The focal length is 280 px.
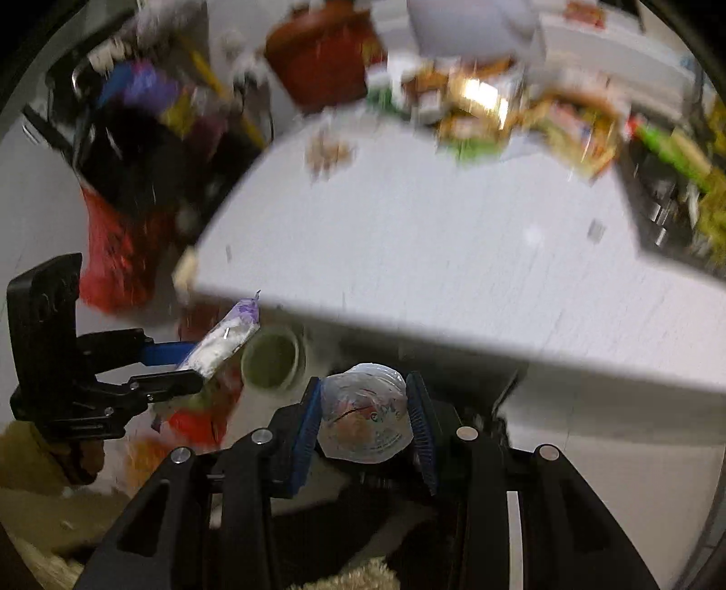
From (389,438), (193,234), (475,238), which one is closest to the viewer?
(389,438)

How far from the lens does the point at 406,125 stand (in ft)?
1.01

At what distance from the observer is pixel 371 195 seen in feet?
0.85

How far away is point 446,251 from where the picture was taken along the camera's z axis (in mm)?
200

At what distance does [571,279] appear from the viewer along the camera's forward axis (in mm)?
154

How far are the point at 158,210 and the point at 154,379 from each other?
23.55 inches

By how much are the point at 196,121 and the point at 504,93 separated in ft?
2.18

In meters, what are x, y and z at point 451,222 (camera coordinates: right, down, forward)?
(0.070, -0.075, 0.211)

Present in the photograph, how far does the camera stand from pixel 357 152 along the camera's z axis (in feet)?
1.01

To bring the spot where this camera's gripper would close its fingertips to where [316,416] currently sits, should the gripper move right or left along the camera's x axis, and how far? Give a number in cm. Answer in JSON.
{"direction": "left", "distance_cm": 2.1}

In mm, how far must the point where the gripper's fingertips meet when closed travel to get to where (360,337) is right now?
105

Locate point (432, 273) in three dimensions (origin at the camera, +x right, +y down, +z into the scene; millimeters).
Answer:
(49, -29, 196)

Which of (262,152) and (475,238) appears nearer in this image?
(475,238)

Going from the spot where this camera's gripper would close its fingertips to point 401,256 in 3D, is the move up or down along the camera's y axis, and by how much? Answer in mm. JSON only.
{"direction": "up", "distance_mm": 82}

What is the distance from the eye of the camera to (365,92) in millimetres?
363

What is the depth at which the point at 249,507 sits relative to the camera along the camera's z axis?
0.05m

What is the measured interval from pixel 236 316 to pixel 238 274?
0.402 feet

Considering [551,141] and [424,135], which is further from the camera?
[424,135]

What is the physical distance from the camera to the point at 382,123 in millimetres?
328

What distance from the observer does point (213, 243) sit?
339mm

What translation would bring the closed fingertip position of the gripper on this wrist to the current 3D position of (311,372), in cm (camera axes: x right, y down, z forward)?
(-21.9, 19.9, 98.5)

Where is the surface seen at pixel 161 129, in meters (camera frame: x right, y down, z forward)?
(-0.424, -0.386, 0.366)

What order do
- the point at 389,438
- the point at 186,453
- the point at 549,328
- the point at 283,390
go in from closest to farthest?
the point at 186,453 < the point at 389,438 < the point at 549,328 < the point at 283,390

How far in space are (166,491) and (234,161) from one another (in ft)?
3.10

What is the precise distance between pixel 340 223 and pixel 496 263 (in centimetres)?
14.7

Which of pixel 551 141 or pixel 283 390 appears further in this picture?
pixel 283 390

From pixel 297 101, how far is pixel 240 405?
122.4cm
